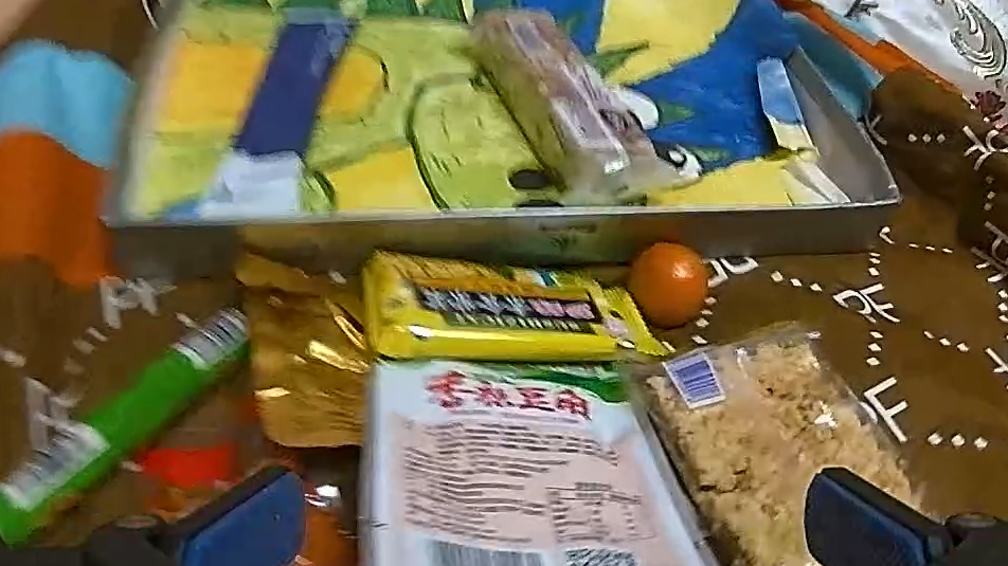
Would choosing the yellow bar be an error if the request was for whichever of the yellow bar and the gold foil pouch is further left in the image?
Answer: Yes
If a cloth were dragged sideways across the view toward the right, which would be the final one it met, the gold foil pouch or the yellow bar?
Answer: The yellow bar
